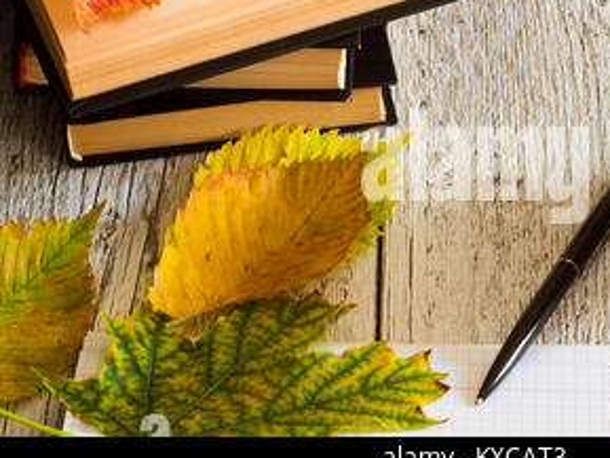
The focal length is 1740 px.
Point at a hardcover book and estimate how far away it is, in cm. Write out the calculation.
Location: (233, 112)
Endpoints: (68, 142), (393, 83)
Span in pixels = √((393 - 68)² + (142 - 83)²) = 330 px
True span ≈ 13.3 cm
Distance from the camera = focal length · true span / span in pixels = 1740 · 13.3 / 330 = 70.1 cm
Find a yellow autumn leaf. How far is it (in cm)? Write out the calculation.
Location: (269, 220)
Endpoints: (150, 292), (399, 142)
Span in pixels = √((399 - 150)² + (292 - 142)²) = 291 px
True span ≈ 11.2 cm
Distance from the camera = focal length · true span / span in pixels = 1740 · 11.2 / 291 = 67.0 cm
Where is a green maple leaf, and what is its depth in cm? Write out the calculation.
Location: (250, 378)
Endpoints: (47, 383), (440, 378)
Span in pixels = √((440 - 47)² + (383 - 378)²) = 393 px
True span ≈ 14.7 cm
Distance from the camera = focal length · true span / span in pixels = 1740 · 14.7 / 393 = 65.1 cm
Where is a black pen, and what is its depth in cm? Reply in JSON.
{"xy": [560, 281], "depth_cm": 66.8}
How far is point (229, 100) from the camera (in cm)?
68.6
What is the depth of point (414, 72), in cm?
73.3
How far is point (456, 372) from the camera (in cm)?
65.9
